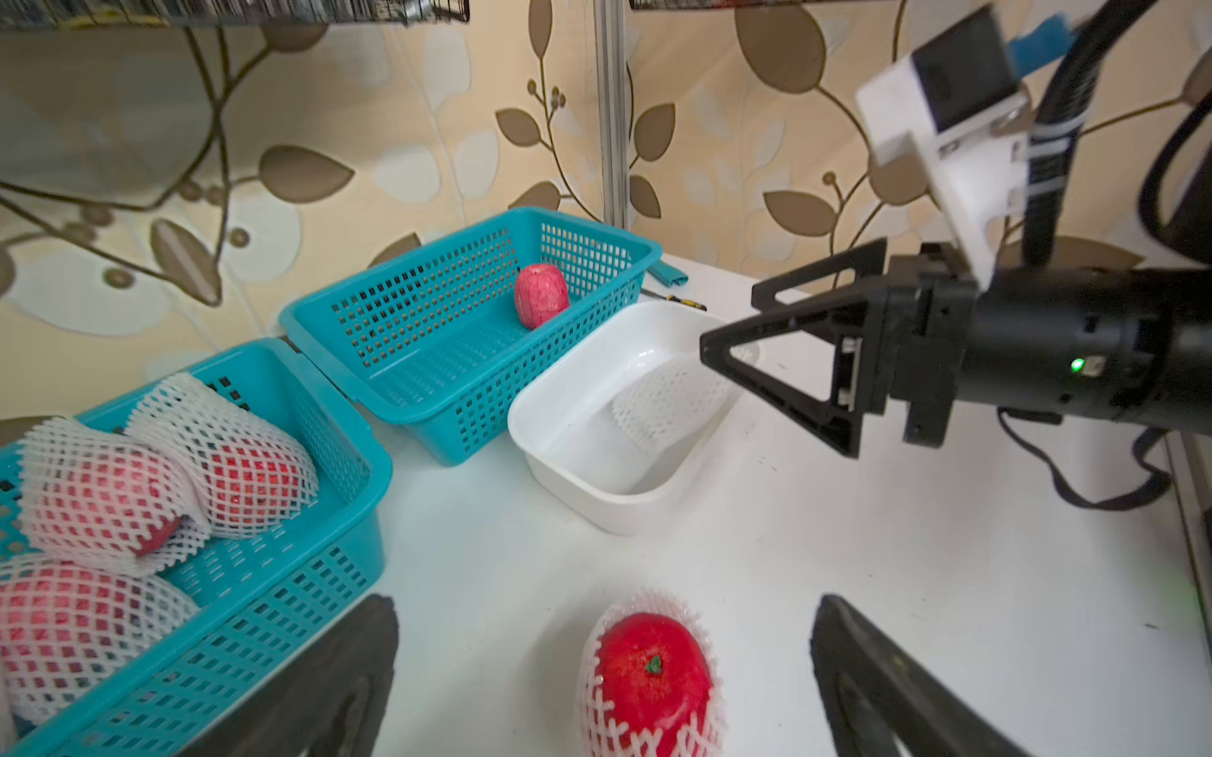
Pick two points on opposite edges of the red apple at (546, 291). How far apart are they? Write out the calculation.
True size ≈ 6.6 cm
Endpoints: (515, 302), (566, 285)
Apparent size = √((566 − 515)² + (302 − 285)²) = 54 px
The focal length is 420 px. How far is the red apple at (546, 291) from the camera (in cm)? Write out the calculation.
Depth = focal length × true size ÷ apparent size = 420 × 6.6 ÷ 54 = 51.3 cm
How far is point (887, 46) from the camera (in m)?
0.476
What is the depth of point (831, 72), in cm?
51.9
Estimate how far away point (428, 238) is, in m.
0.541
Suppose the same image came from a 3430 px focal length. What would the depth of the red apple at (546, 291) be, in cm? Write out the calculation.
Depth = focal length × true size ÷ apparent size = 3430 × 6.6 ÷ 54 = 419.2 cm
